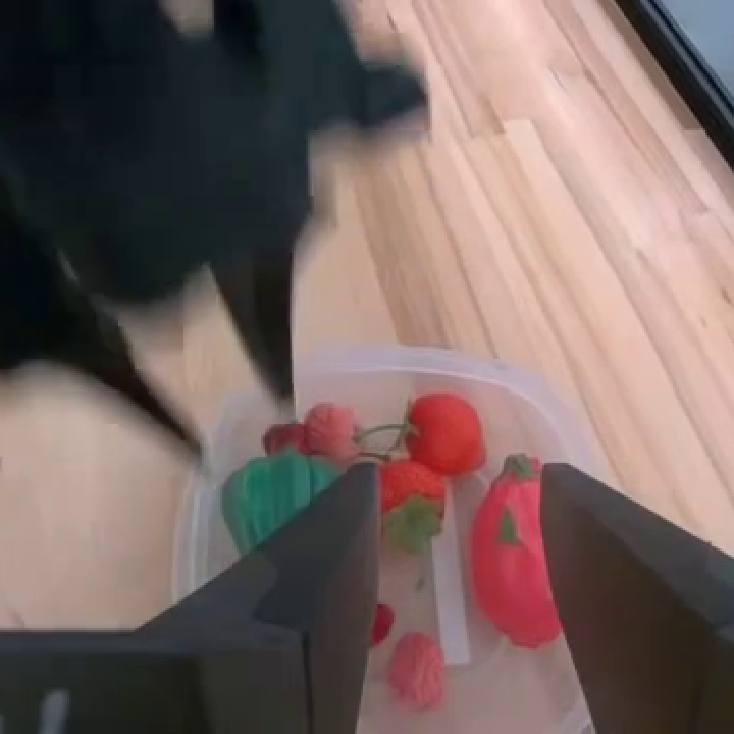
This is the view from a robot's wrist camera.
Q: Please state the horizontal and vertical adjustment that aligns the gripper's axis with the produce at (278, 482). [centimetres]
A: 6.3 centimetres to the left, 8.0 centimetres down
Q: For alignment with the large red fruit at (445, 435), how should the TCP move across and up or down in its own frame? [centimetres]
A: 0.6 centimetres to the right, 7.5 centimetres down
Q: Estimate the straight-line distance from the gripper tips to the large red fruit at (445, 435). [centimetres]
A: 18.7 centimetres
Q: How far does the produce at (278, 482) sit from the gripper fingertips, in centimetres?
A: 17.1 centimetres
